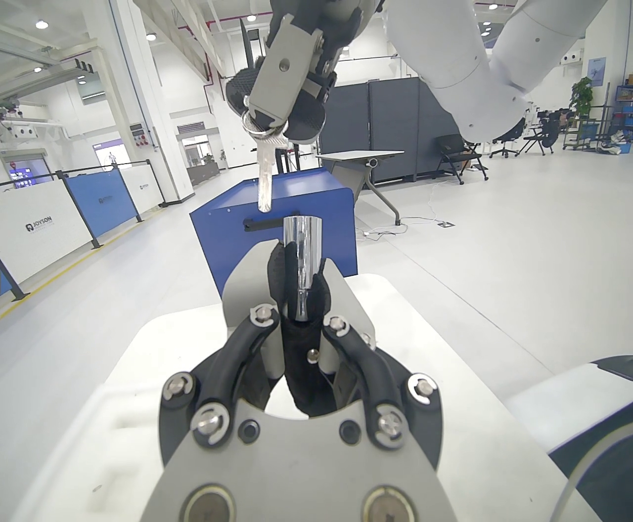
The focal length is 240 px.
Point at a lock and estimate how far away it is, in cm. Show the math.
Position in the image: (301, 246)
Edges: (302, 215), (302, 321)
Size in pixels = 321 - 215 = 106 px
Real size ~ 5.2 cm
Depth = focal length * real size / size in pixels = 240 * 5.2 / 106 = 11.8 cm
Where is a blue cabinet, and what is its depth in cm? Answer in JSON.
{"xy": [223, 232], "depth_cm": 60.4}
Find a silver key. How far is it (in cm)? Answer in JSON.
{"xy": [264, 172], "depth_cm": 13.5}
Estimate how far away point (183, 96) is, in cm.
612.3
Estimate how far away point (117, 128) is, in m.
4.66
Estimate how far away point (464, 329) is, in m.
1.21
